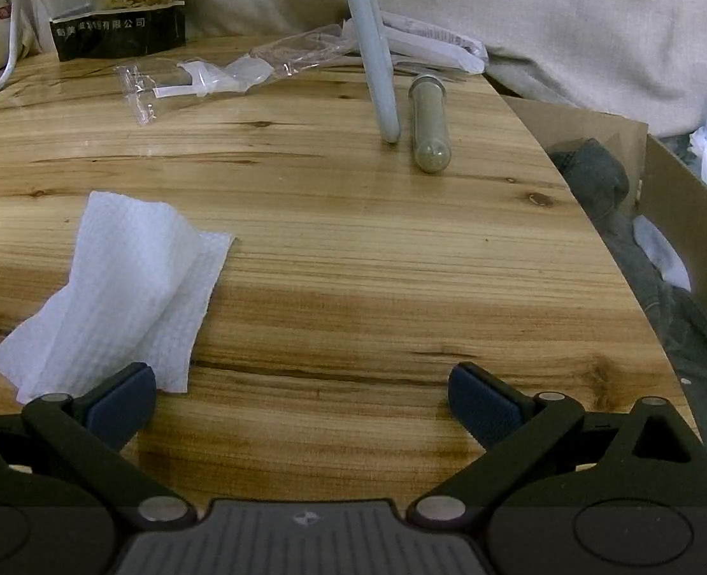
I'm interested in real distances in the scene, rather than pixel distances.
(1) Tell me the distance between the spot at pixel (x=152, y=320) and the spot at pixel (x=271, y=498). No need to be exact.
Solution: roughly 3 inches
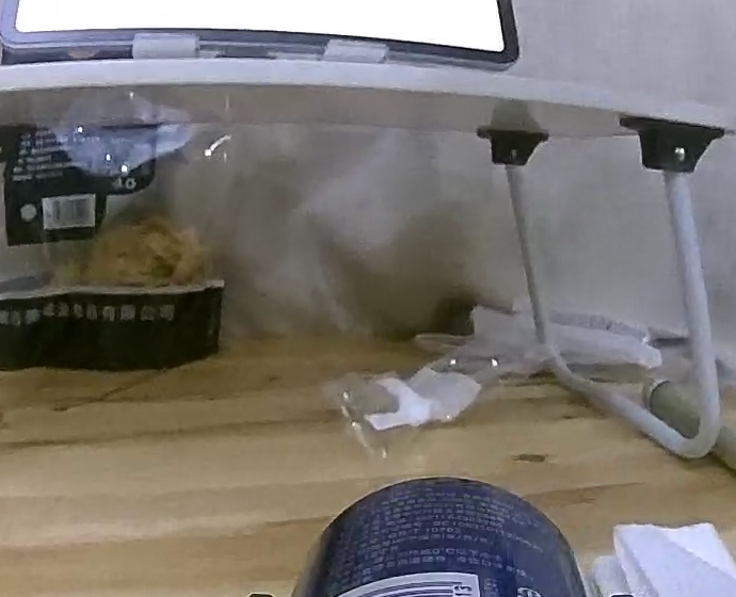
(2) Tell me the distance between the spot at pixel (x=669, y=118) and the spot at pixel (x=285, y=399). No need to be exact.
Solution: roughly 13 inches
